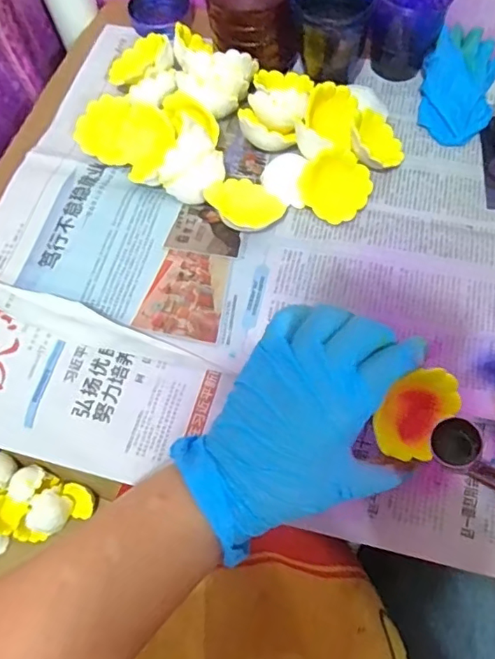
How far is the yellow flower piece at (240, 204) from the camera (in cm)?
44.0
